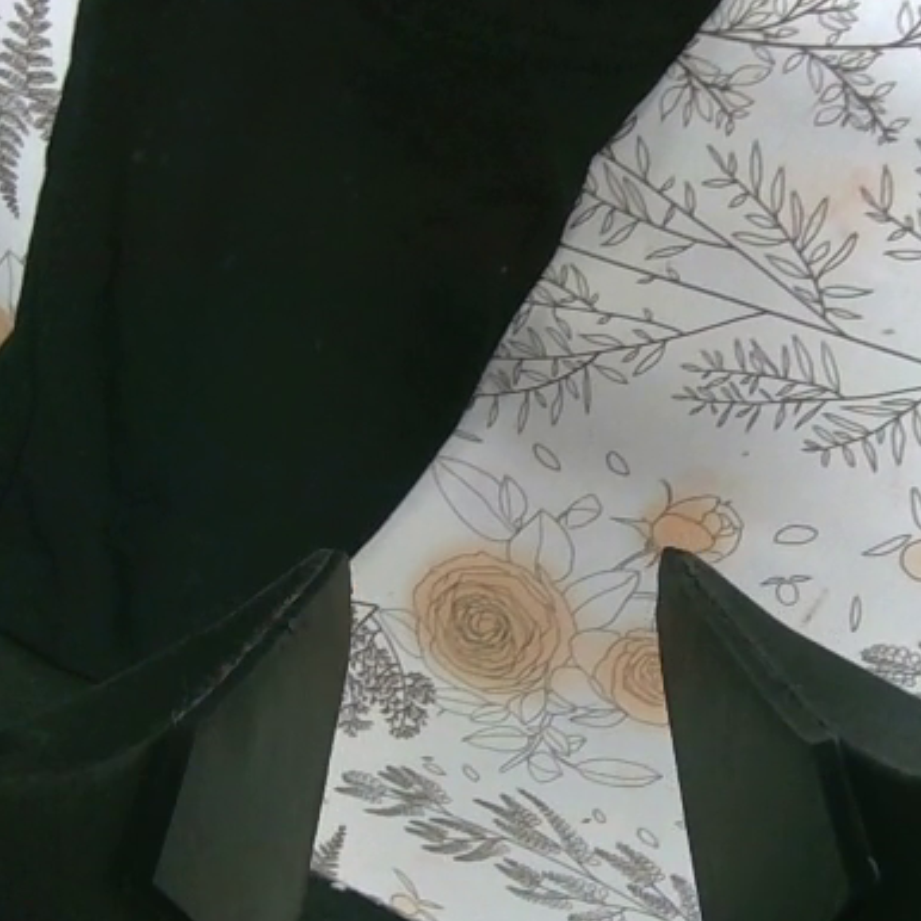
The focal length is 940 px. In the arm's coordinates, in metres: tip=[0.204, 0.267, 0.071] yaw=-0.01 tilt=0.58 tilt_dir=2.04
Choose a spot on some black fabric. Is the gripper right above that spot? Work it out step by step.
Black fabric: at (349, 82)
Spot straight below the gripper: (584, 449)
Error right in the picture ≈ -0.046 m
Error up in the picture ≈ 0.074 m
Picture right, in the arm's axes = (cos(yaw), sin(yaw)) = (cos(-0.01), sin(-0.01)) = (1.000, -0.010)
Picture up, in the arm's axes = (-sin(yaw), cos(yaw)) = (0.010, 1.000)
Move = error right * picture right + error up * picture up = -0.046 * (1.000, -0.010) + 0.074 * (0.010, 1.000) = (-0.045, 0.074) m
New position = tip + move = (0.204, 0.267) + (-0.045, 0.074) = (0.159, 0.341) m
Length of the move = sqrt((-0.045)^2 + 0.074^2) = 0.087 m
Lined up (within 0.02 m)? 0.087 >= 0.02, so no
